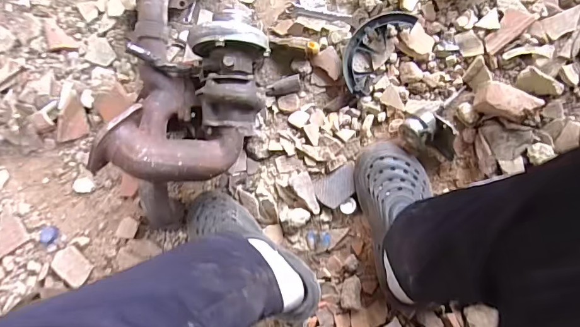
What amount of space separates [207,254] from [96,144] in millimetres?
205

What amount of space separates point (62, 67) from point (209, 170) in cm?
41.0

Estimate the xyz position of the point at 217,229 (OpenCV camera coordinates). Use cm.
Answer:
(-11.6, 10.5, 63.8)

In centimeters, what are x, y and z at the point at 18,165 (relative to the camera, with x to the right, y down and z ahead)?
(-53.4, 0.4, 78.8)

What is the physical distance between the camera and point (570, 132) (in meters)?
0.638

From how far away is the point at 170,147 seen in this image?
553 mm

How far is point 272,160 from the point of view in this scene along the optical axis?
708mm

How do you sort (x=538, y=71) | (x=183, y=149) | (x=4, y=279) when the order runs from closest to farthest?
(x=183, y=149) < (x=538, y=71) < (x=4, y=279)

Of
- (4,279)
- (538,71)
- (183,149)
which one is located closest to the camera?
(183,149)

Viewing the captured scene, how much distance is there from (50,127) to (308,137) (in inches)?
19.47

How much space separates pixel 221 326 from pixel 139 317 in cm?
11.7

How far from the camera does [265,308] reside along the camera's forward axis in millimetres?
526

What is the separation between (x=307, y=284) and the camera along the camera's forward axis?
2.024ft

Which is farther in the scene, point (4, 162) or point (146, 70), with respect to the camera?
point (4, 162)

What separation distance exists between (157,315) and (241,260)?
6.93 inches

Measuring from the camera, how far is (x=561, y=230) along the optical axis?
0.269 metres

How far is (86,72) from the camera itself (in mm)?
759

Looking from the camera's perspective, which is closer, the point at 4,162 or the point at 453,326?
the point at 453,326

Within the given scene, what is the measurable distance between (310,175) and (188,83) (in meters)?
0.254

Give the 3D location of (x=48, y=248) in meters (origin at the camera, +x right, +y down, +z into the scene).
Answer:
(-0.466, 0.163, 0.771)

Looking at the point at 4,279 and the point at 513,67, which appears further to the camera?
the point at 4,279

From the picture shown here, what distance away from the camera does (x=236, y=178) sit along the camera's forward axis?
0.715 m

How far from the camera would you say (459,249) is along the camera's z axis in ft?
1.375
